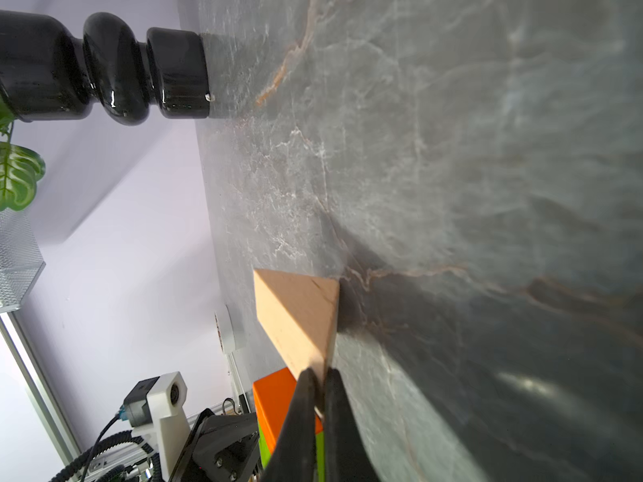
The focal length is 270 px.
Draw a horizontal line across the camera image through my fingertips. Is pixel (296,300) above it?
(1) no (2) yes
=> (2)
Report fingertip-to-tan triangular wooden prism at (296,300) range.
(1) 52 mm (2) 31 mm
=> (2)
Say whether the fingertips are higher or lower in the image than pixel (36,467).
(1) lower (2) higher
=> (2)
